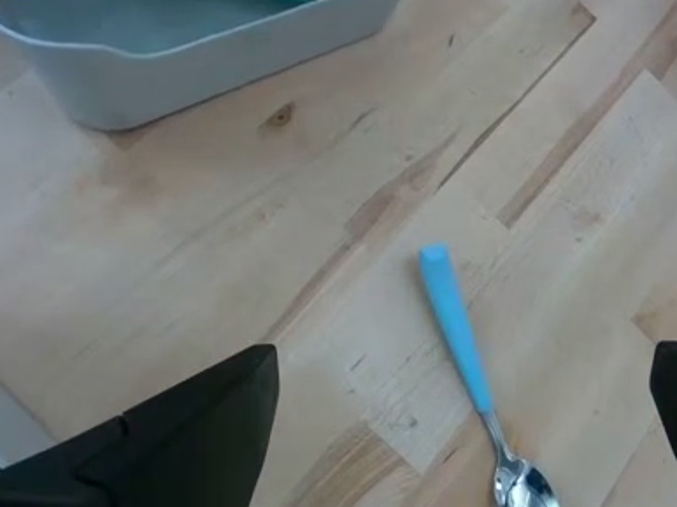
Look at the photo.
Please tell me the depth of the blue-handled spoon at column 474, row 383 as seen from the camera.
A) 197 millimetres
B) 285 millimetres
B) 285 millimetres

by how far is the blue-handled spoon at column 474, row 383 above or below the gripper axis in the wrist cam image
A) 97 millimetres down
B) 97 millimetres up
A) 97 millimetres down

